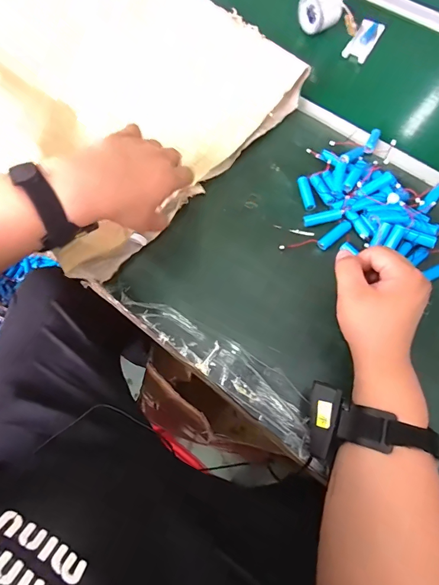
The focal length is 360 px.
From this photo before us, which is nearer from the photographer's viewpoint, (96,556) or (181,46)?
(96,556)

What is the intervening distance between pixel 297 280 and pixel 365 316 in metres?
0.134

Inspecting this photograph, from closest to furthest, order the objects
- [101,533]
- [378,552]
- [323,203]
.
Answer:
[101,533]
[378,552]
[323,203]

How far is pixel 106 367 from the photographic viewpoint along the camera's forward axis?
62.6 cm

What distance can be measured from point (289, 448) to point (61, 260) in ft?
1.065

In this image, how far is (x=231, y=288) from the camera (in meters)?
0.474

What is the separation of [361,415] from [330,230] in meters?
0.243

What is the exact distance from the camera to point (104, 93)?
70.6 centimetres

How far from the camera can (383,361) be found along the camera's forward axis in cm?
33.8

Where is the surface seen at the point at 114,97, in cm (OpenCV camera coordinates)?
(-20.7, -38.5, 71.4)

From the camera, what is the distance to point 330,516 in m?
0.338

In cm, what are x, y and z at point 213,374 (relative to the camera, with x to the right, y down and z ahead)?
(-0.6, 9.5, 41.5)

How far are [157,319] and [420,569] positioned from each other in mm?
337

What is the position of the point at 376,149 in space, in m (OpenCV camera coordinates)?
(0.231, -0.210, 0.534)

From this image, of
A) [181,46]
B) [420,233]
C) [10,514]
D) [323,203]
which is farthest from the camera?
[181,46]

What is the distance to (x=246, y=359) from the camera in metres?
0.423

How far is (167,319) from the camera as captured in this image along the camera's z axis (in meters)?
0.443

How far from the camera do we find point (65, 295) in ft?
2.136

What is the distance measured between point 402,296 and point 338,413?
0.126m

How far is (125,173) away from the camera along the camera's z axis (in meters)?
0.336

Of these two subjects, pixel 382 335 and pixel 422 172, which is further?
pixel 422 172

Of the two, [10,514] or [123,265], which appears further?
[123,265]

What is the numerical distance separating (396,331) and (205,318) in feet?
0.734
